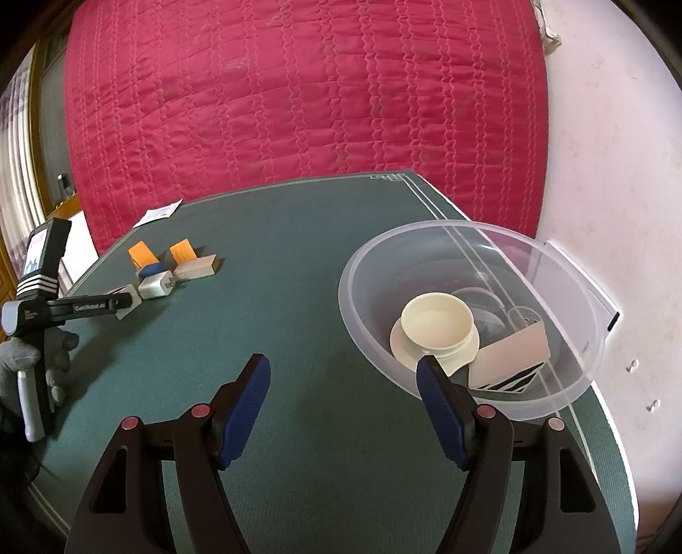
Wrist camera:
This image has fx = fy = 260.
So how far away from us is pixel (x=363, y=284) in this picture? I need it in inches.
About 8.5 inches from the camera.
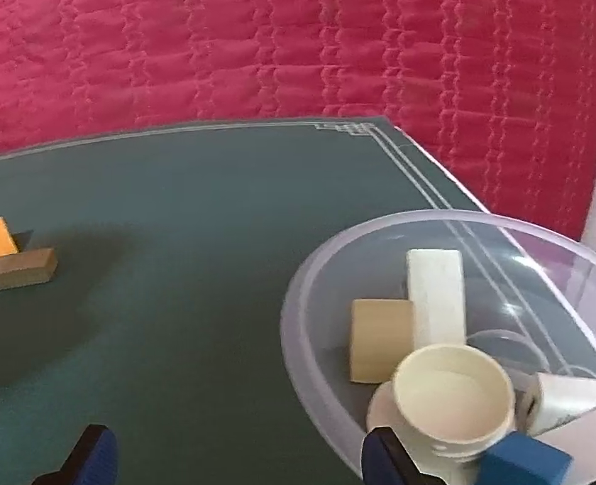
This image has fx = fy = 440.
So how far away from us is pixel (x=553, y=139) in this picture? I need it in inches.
About 28.6 inches from the camera.
